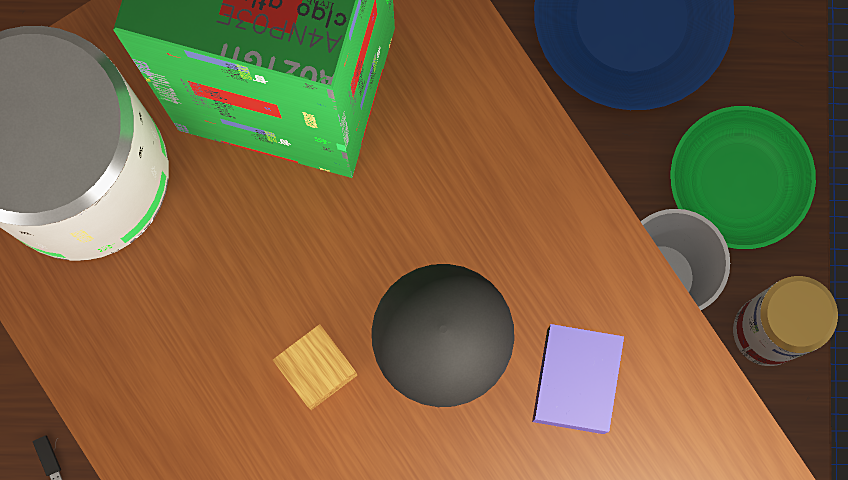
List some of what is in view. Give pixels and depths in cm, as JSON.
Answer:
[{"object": "can", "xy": [785, 321], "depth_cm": 138.6}, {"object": "block", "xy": [315, 367], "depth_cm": 80.8}]

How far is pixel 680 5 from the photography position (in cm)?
154.9

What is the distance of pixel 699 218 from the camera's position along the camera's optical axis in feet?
4.70

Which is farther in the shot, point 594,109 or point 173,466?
point 594,109

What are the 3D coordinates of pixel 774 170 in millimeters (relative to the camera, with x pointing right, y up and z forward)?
(264, 52, 1532)

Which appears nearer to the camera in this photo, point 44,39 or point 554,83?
point 44,39

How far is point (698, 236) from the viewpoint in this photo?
4.807 ft

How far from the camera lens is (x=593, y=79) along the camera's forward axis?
1.53 metres

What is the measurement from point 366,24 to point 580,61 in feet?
2.72

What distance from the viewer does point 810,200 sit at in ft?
4.96

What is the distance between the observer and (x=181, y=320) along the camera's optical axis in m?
0.83

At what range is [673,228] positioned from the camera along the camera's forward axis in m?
1.47

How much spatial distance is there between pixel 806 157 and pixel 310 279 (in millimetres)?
761

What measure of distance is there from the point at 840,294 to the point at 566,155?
162.0 centimetres

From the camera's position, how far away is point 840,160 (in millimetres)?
2423

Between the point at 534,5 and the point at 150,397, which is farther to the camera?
the point at 534,5

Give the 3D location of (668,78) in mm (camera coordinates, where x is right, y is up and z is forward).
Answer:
(185, 122, 1534)

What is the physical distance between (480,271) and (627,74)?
72.8 centimetres
